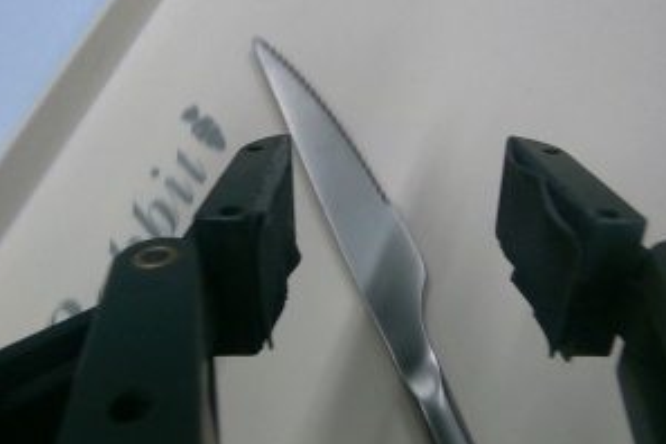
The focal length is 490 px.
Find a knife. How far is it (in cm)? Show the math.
Location: (377, 245)
Edge pixels: (347, 258), (406, 232)
Apparent size = √((406 - 347)² + (258 - 232)²) = 64 px
Actual size ≈ 2.0 cm
Distance from the camera = focal length × actual size / apparent size = 490 × 2.0 / 64 = 15.3 cm
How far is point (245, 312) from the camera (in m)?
0.079
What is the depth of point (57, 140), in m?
0.159
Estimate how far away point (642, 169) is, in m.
0.159
